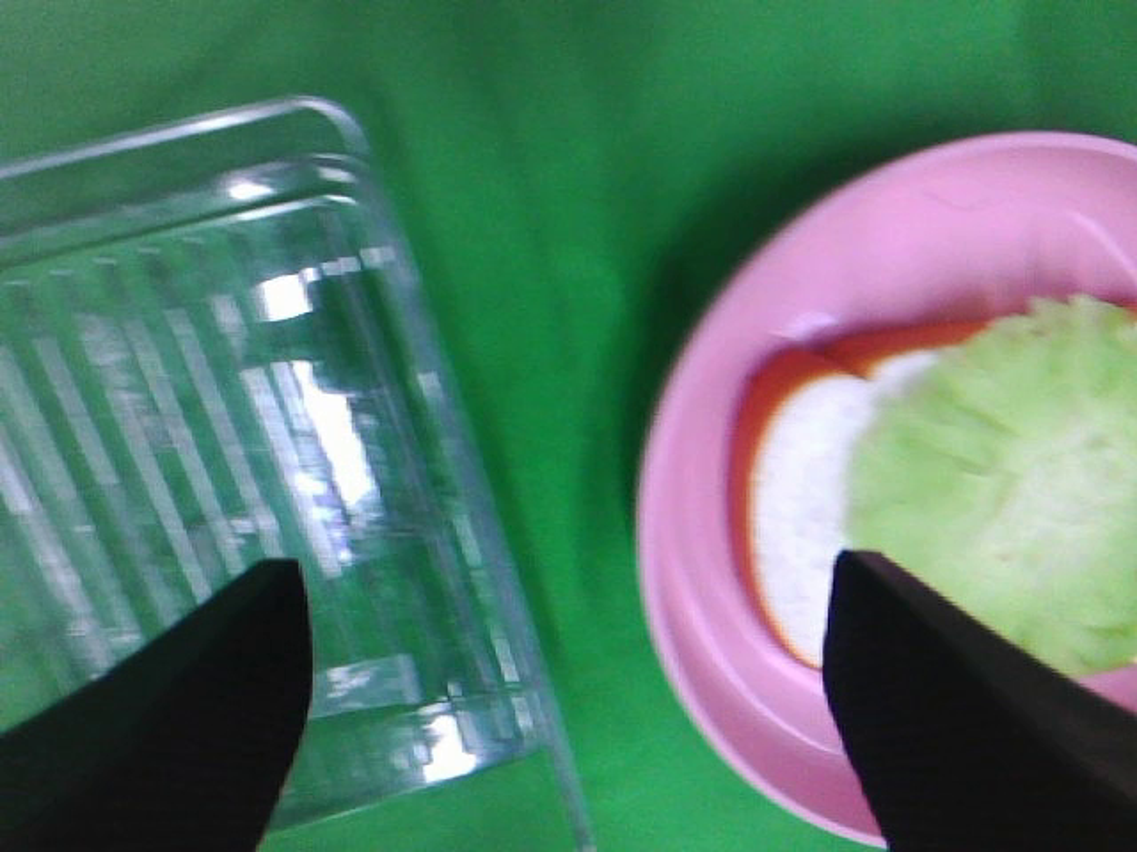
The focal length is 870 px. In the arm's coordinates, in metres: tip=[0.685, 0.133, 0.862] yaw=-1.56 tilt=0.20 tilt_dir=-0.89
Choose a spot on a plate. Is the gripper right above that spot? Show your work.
Plate: at (965, 229)
Going straight down, the gripper lands at: (485, 391)
Offset right in the picture ≈ 0.134 m
Offset up in the picture ≈ 0.047 m
Picture right, in the arm's axes = (cos(yaw), sin(yaw)) = (cos(-1.56), sin(-1.56)) = (0.011, -1.000)
Picture up, in the arm's axes = (-sin(yaw), cos(yaw)) = (1.000, 0.011)
Move = offset right · picture right + offset up · picture up = 0.134 · (0.011, -1.000) + 0.047 · (1.000, 0.011) = (0.048, -0.133) m
New position = tip + move = (0.685, 0.133) + (0.048, -0.133) = (0.733, 0.000) m
Length of the move = √(0.048² + (-0.133)²) = 0.141 m
Lined up (within 0.02 m)? 0.141 ≥ 0.02, so no
